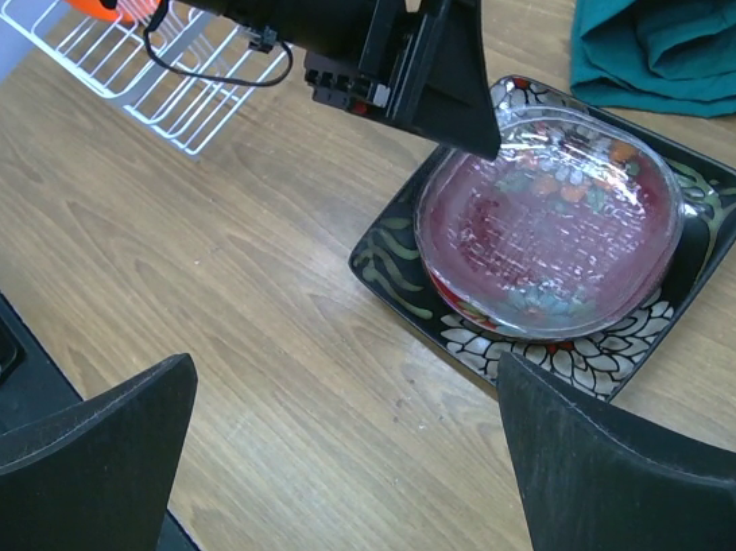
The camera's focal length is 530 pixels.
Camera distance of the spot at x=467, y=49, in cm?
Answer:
25.8 cm.
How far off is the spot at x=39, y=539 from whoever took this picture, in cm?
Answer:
7.7 cm.
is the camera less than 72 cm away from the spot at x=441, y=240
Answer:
Yes.
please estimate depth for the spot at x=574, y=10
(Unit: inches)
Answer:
16.8 in.
